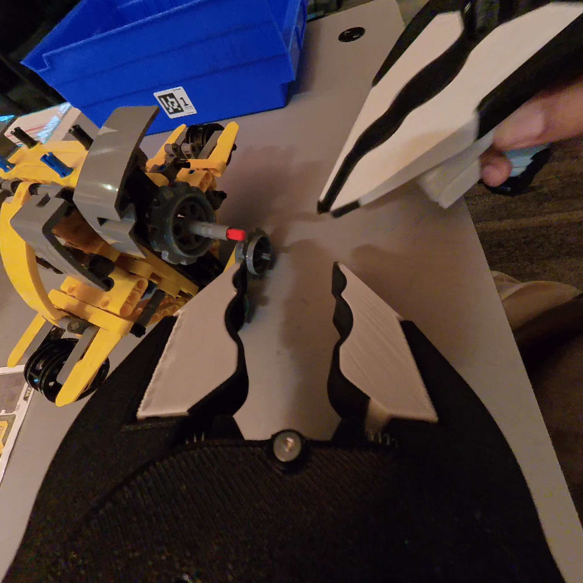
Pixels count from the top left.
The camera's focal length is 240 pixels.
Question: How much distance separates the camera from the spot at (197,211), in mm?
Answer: 125 mm.

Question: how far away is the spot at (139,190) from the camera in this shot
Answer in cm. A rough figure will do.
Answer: Approximately 11 cm.

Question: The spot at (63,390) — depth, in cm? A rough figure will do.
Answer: Estimated at 12 cm.

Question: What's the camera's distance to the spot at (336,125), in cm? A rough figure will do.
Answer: That's 26 cm.

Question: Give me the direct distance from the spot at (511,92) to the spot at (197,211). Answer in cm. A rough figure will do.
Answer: It's about 14 cm.

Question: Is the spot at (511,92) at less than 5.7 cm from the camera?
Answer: Nope

